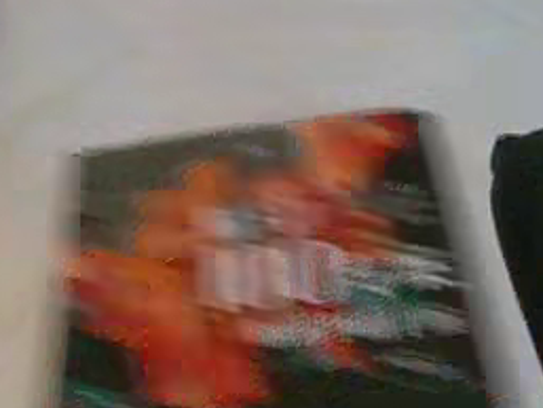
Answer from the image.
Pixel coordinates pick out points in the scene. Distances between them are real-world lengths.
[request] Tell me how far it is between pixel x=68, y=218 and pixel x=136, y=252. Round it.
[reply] ~0.03 meters
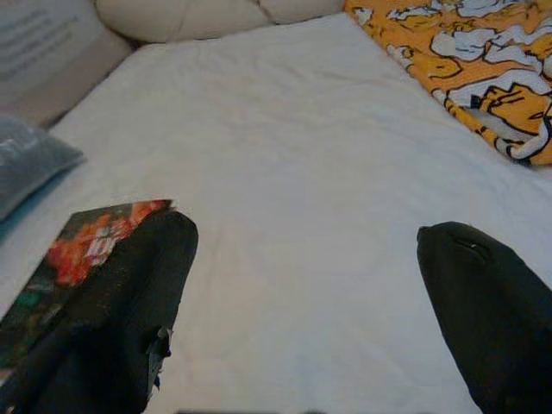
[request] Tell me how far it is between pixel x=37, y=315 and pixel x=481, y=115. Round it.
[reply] ~0.59 meters
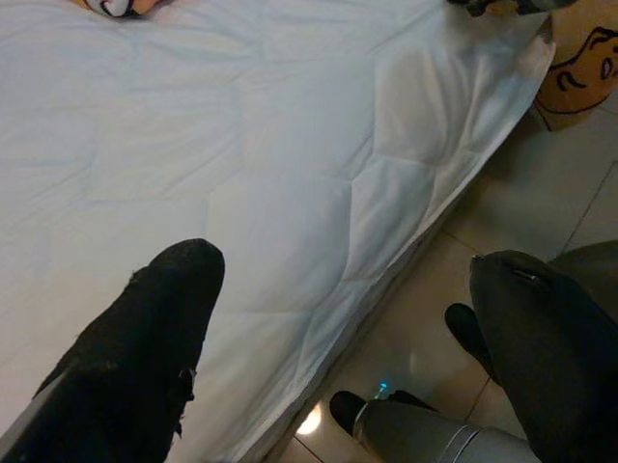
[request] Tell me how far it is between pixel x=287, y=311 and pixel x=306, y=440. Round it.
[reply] ~0.57 meters
